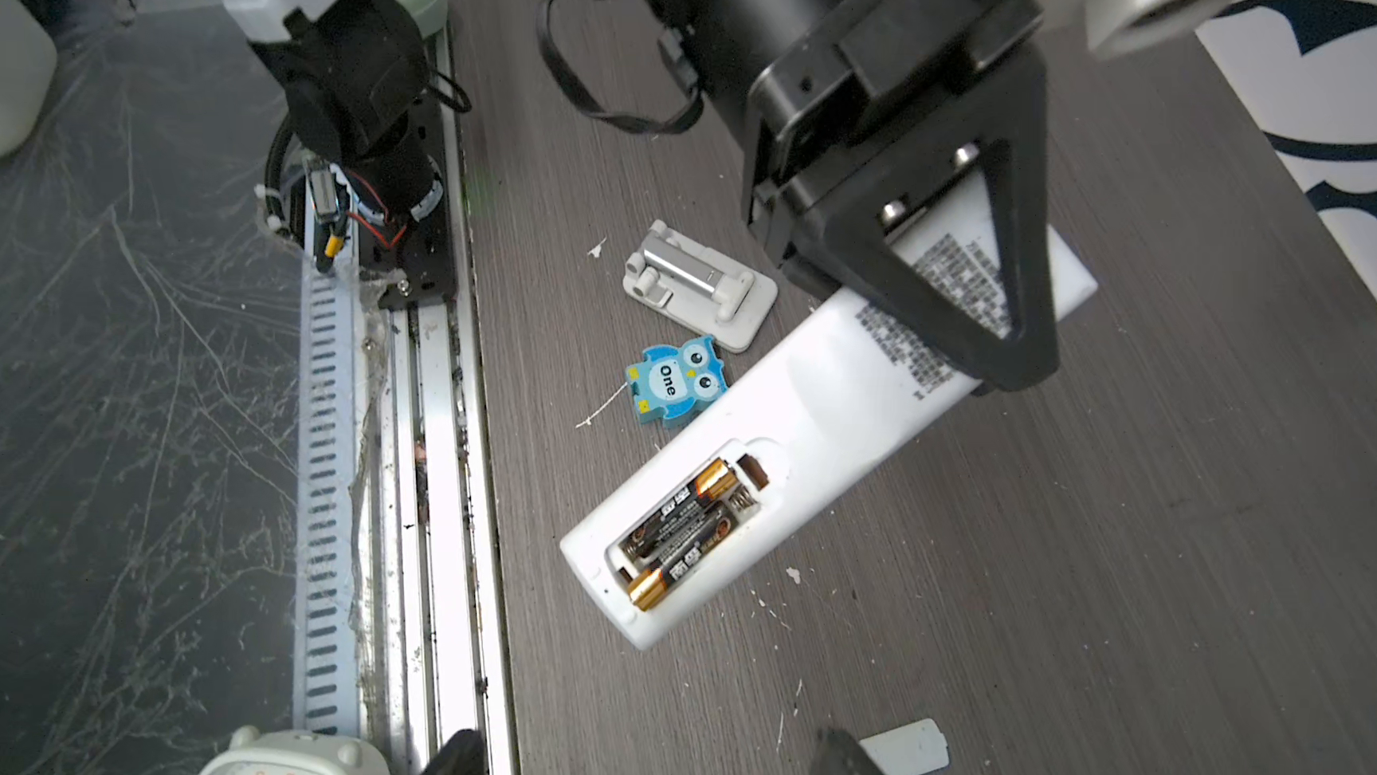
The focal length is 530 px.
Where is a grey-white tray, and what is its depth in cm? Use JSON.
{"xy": [700, 293], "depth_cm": 40.9}
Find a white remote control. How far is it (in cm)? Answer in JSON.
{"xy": [816, 429], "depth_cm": 17.0}
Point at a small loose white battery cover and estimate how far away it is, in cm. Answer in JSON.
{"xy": [907, 751], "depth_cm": 32.2}
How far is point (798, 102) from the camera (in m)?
0.123
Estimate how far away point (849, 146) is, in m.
0.139
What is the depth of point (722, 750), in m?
0.324
